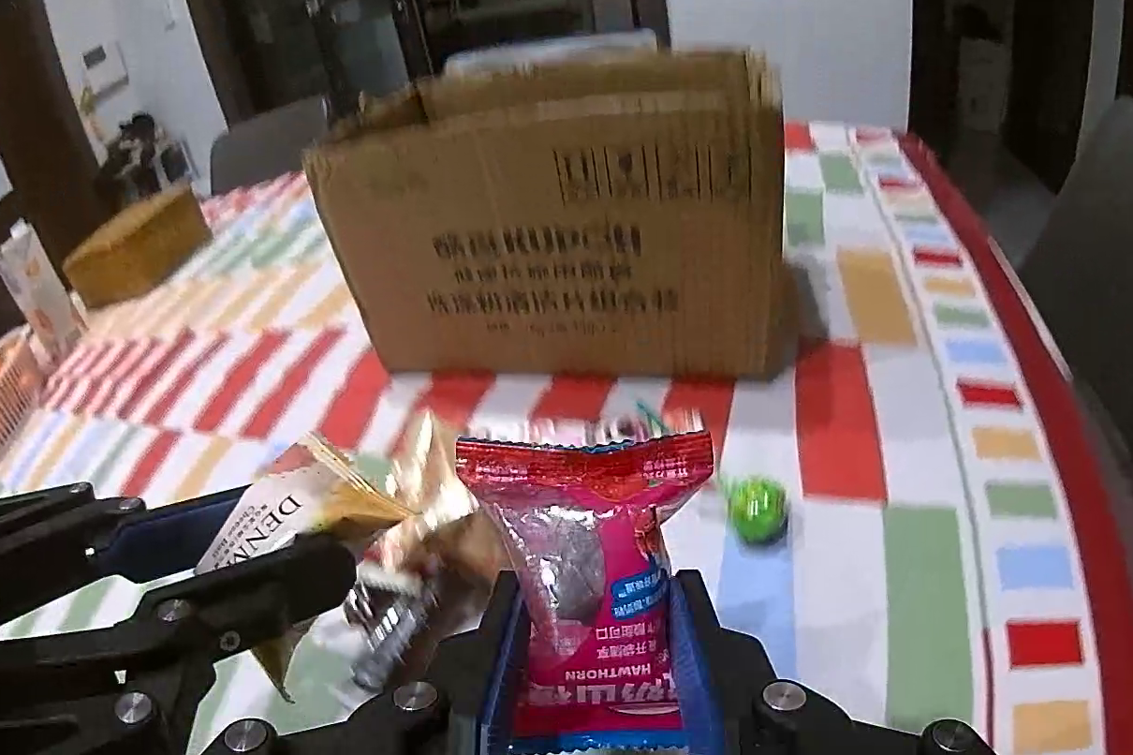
**Question:** Suppose the picture is mirrored left-to-right. Is the red hawthorn packet at (590, 525) then to the left or right of the white packet at (266, 523)?
**Answer:** left

**Question:** If you stood in front of the camera looking at it, would the small brown box at (136, 246) be on your right?
**Answer:** yes

**Question:** Which should you avoid if you want the smaller object, the open-topped cardboard box at (562, 237) or the green lollipop?
**Answer:** the open-topped cardboard box

**Question:** If the two were slid sideways, each keeping its distance from the camera, until they overlapped in the picture, which of the red hawthorn packet at (590, 525) or the green lollipop would be on top?
**Answer:** the red hawthorn packet

**Question:** If the white packet at (266, 523) and the green lollipop were packed into a tray keeping their left-to-right order from the photo, which end would the green lollipop go in, right or left?
**Answer:** right

